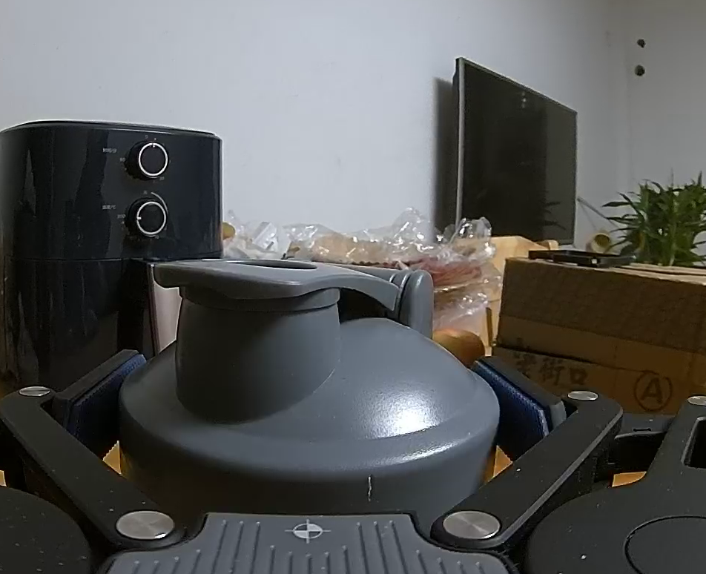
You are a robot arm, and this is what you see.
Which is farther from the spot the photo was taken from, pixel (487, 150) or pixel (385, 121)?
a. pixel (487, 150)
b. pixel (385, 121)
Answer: a
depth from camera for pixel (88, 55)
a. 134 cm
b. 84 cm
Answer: b
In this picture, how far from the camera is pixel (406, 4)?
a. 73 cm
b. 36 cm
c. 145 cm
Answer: c
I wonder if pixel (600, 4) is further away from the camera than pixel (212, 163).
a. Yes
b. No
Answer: a
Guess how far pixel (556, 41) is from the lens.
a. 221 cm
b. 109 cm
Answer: a
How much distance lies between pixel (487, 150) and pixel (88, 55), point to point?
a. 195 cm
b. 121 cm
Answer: b
